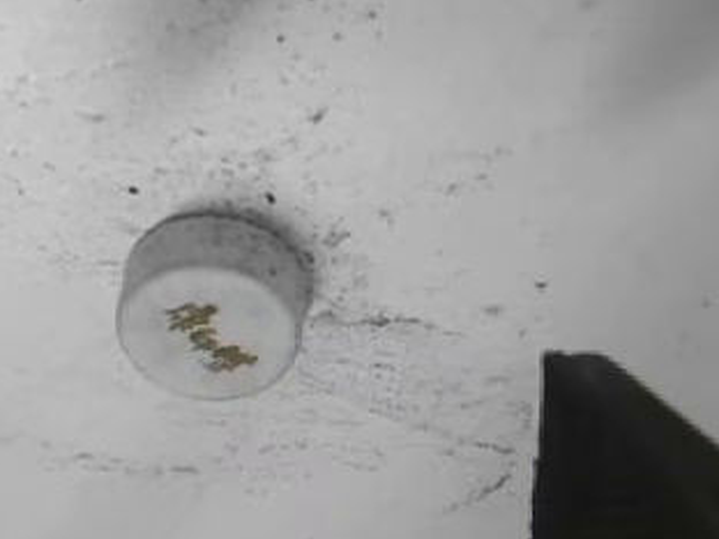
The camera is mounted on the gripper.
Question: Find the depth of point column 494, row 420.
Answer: 0.196 meters.

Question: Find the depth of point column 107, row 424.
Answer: 0.201 meters.

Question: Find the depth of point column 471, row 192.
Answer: 0.166 meters.

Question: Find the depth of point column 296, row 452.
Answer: 0.203 meters.

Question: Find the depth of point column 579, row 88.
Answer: 0.155 meters.

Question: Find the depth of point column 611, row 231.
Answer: 0.170 meters.

